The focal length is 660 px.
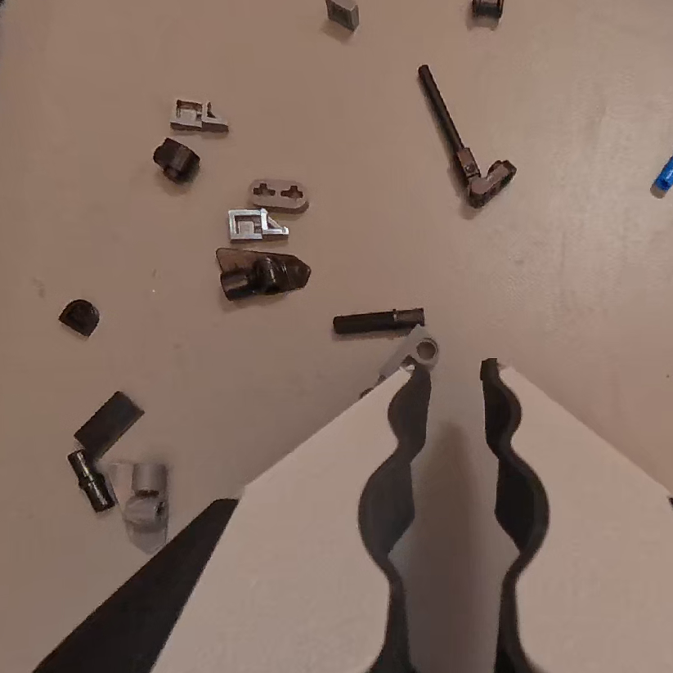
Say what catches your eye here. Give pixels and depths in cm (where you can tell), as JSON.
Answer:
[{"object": "grey connector", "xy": [417, 352]}, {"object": "black pin", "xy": [377, 322], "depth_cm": 17.5}, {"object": "black axle", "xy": [455, 133], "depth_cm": 18.4}]

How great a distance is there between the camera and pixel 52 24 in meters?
0.209

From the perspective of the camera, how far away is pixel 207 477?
0.577 ft

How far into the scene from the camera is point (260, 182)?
0.617 feet

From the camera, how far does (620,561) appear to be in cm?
7.5
